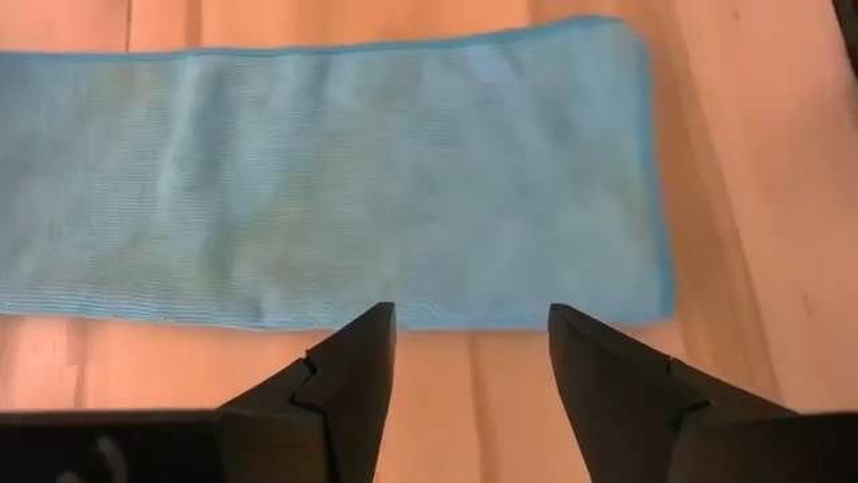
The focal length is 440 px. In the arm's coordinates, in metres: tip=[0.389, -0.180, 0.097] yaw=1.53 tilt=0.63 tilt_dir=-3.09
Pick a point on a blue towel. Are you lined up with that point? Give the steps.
Blue towel: pixel (248, 188)
Where the gripper would land if lowered straight down: (469, 342)
Error right in the picture ≈ -0.109 m
Error up in the picture ≈ 0.076 m
Picture right, in the arm's axes = (cos(yaw), sin(yaw)) = (cos(1.53), sin(1.53)) = (0.041, 0.999)
Picture up, in the arm's axes = (-sin(yaw), cos(yaw)) = (-0.999, 0.041)
Move = error right × picture right + error up × picture up = -0.109 × (0.041, 0.999) + 0.076 × (-0.999, 0.041) = (-0.080, -0.106) m
Goal = tip + move = (0.389, -0.180) + (-0.080, -0.106) = (0.309, -0.286) m
Distance to move = √((-0.080)² + (-0.106)²) = 0.133 m
Lined up (within 0.02 m)? 0.133 ≥ 0.02, so no
